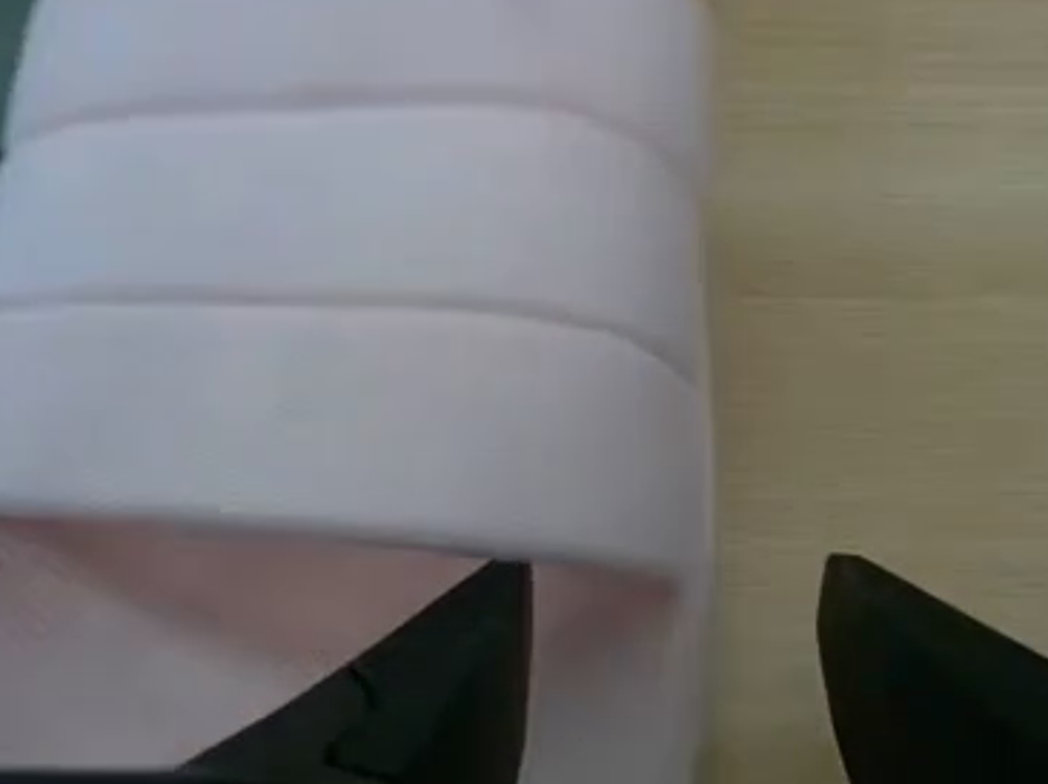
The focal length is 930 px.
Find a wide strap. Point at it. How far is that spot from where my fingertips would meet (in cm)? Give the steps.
Where the fingertips would meet: at (681, 604), depth: about 11.0 cm
Wide strap: at (513, 12), depth: about 11.5 cm
Ahead = object depth - fingertip depth = 11.5 - 11.0 = 0.5 cm
Right of the fingertips: about -2.0 cm
Down from the fingertips: about -7.2 cm
Straight-line distance = sqrt(ahead^2 + right^2 + down^2) = sqrt(0.5^2 + (-2.0)^2 + (-7.2)^2) = 7.5 cm
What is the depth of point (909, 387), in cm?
15.2
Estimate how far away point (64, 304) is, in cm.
10.9
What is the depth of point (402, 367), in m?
0.102
